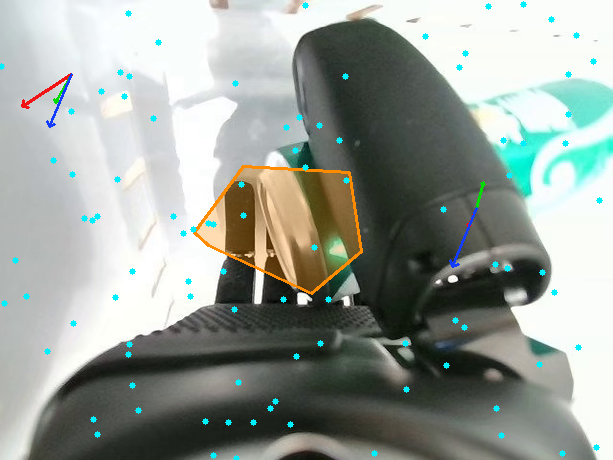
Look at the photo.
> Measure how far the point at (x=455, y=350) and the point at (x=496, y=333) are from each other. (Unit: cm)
Approximately 0.8 cm.
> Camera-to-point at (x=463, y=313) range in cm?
Approximately 5.4 cm.
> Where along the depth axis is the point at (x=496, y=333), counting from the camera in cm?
Approximately 5.2 cm.
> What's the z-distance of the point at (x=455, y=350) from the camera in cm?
Approximately 5.2 cm.
